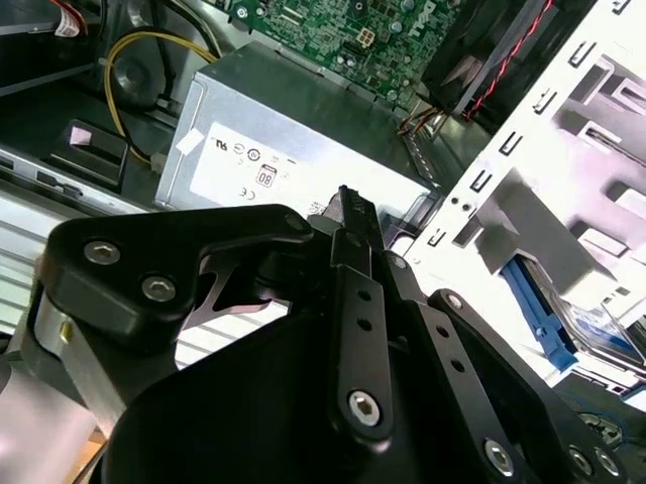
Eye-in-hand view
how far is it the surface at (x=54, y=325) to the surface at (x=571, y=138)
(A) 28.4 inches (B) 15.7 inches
B
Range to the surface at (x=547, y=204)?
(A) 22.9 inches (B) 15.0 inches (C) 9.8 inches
B
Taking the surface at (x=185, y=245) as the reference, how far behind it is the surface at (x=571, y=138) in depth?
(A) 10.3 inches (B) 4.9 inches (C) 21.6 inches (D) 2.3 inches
A
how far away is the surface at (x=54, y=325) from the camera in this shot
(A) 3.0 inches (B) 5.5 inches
A
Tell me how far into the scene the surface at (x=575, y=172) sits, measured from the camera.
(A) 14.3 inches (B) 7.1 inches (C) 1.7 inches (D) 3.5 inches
A
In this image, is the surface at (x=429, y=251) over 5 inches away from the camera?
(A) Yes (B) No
A
